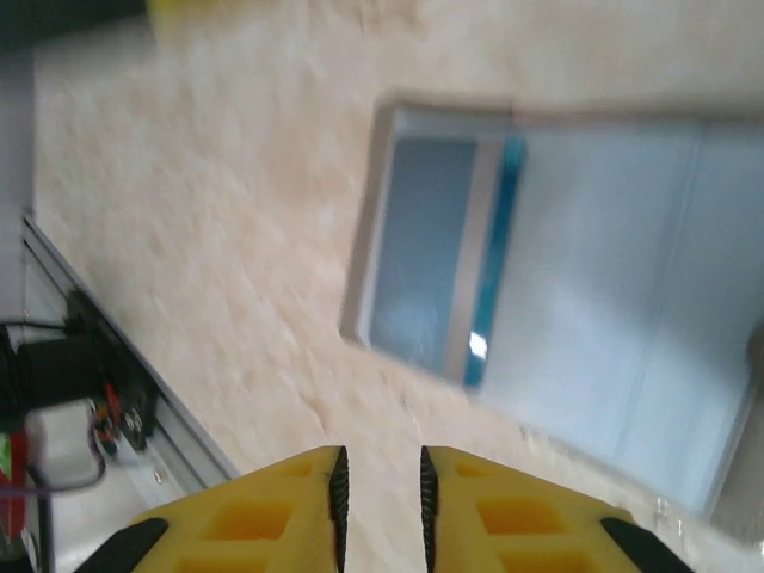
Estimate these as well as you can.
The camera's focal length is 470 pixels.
Suppose the holder @ (597, 300) and a cup placed at the exact middle of the image trade positions. Which way does the holder @ (597, 300) travel, left or right?
left
If this photo were rotated 90 degrees counterclockwise, would the holder @ (597, 300) end up nearer the top or bottom?
top
